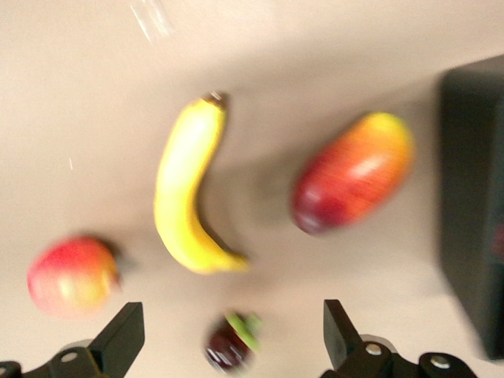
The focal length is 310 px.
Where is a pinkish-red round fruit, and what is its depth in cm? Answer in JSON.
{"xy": [73, 276], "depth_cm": 29.8}
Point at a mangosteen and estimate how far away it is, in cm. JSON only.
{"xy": [233, 343], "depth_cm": 35.7}
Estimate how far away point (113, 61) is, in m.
0.256
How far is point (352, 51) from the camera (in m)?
0.243
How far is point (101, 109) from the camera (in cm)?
27.6
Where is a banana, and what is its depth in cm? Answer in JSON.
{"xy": [187, 193], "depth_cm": 27.7}
